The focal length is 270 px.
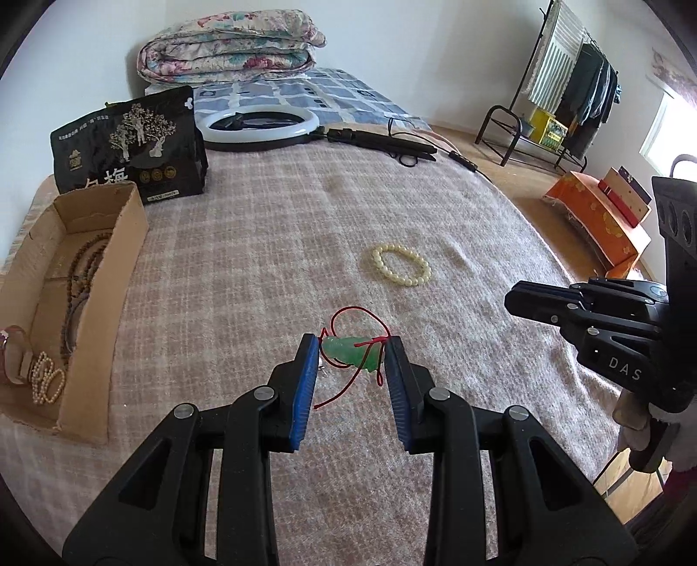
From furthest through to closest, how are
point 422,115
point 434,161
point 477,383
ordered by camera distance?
point 422,115 > point 434,161 > point 477,383

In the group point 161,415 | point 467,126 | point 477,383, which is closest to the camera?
point 161,415

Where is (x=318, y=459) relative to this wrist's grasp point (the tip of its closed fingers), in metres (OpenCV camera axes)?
(-0.022, 0.096, 0.027)

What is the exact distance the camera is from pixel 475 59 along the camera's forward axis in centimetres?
131.5

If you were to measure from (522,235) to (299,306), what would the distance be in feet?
1.254

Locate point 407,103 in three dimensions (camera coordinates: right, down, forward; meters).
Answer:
(0.405, -1.188, 1.566)

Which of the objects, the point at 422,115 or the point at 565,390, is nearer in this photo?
the point at 565,390

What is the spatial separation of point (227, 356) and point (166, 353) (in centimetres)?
5.7

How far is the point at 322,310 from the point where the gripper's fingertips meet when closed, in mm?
108

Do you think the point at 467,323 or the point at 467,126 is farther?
the point at 467,126

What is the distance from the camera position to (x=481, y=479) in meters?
0.044

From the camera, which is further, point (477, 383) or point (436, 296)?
point (436, 296)

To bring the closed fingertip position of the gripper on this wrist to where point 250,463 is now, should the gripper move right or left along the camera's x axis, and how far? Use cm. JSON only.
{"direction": "left", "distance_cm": 2.4}

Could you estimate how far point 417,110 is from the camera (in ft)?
5.330

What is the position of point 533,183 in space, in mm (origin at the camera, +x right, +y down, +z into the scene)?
(1319, -652, 1521)

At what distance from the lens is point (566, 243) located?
1.112 metres

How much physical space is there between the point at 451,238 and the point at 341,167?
19.9cm

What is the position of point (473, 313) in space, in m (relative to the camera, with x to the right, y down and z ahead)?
(0.133, 0.042, 0.266)

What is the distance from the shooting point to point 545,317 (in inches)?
5.23

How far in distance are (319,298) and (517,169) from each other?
81.24 inches

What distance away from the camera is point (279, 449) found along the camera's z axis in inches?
2.57

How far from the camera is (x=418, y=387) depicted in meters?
0.085

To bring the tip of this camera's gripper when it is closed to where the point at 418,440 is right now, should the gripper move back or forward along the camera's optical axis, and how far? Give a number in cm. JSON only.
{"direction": "back", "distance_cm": 6.4}

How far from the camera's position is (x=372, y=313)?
0.243m

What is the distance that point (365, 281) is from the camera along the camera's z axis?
0.265 meters

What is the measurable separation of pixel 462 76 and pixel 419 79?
14.79 inches

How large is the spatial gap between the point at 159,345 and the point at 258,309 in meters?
0.098
